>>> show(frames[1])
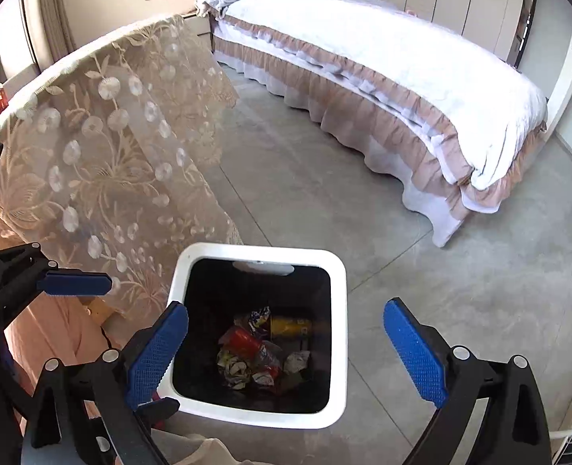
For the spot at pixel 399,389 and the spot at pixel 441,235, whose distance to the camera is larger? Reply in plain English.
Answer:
Out of the spot at pixel 399,389 and the spot at pixel 441,235, the one further from the camera is the spot at pixel 441,235.
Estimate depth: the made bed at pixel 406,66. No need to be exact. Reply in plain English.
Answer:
The made bed at pixel 406,66 appears at a camera distance of 0.43 meters.
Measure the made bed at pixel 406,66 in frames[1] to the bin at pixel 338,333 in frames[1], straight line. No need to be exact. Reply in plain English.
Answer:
Straight-line distance, the made bed at pixel 406,66 in frames[1] to the bin at pixel 338,333 in frames[1]: 0.58 meters.
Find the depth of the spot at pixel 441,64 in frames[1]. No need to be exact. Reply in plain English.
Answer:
From the lens, the spot at pixel 441,64 in frames[1] is about 0.36 meters away.
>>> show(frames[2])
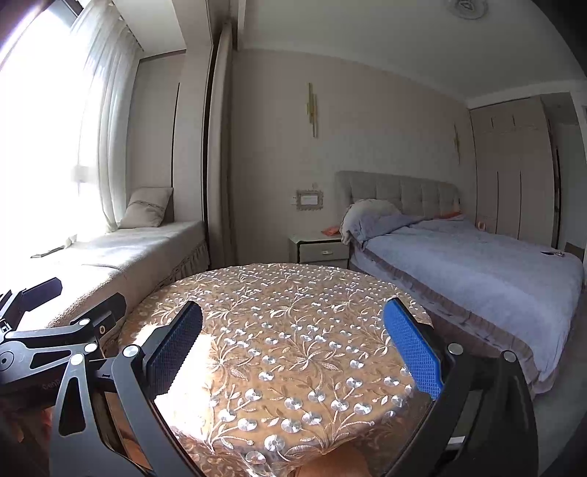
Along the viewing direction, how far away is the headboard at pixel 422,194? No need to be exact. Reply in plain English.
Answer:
Looking through the camera, the headboard at pixel 422,194 is about 2.33 meters away.
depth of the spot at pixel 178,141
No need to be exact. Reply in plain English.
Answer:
Measured from the camera, the spot at pixel 178,141 is 1.47 meters away.
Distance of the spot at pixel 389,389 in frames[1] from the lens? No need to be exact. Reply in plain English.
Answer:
Measured from the camera, the spot at pixel 389,389 in frames[1] is 0.44 meters away.
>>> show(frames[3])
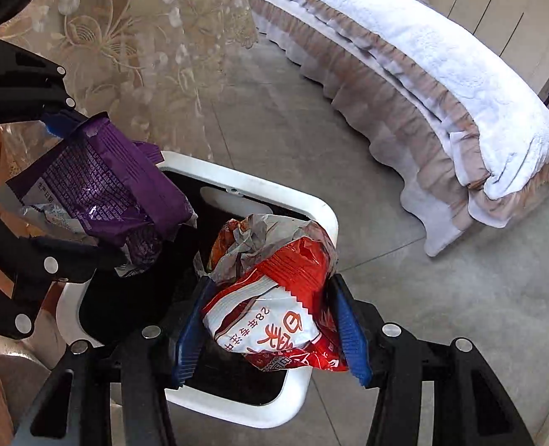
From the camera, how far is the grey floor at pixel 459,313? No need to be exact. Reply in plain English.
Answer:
The grey floor at pixel 459,313 lies at roughly 0.53 meters from the camera.
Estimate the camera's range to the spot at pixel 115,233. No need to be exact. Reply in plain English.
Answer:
Seen from the camera, the spot at pixel 115,233 lies at a depth of 0.10 meters.
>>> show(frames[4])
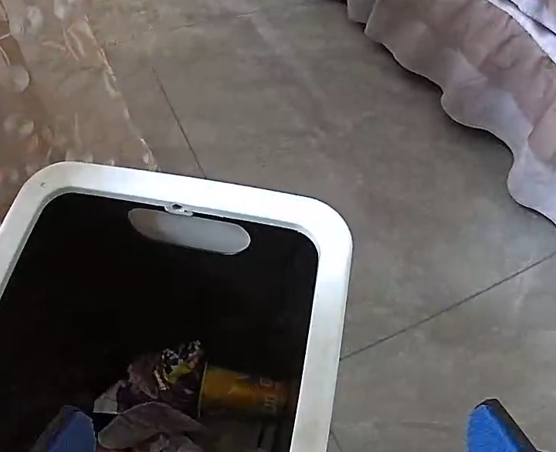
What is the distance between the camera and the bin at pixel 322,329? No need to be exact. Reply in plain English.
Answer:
The bin at pixel 322,329 lies at roughly 0.23 meters from the camera.
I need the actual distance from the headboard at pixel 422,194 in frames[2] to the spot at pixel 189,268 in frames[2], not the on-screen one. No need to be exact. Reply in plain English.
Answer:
The spot at pixel 189,268 in frames[2] lies at a distance from the headboard at pixel 422,194 in frames[2] of about 2.51 meters.
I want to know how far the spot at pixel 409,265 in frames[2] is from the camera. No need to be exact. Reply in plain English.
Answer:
The spot at pixel 409,265 in frames[2] is at a depth of 1.21 meters.
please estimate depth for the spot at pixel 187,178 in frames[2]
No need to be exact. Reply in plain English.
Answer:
The spot at pixel 187,178 in frames[2] is at a depth of 1.54 meters.
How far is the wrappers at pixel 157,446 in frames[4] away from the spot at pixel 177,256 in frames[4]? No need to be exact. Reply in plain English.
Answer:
A string stretched from the wrappers at pixel 157,446 in frames[4] to the spot at pixel 177,256 in frames[4] would measure 0.20 meters.
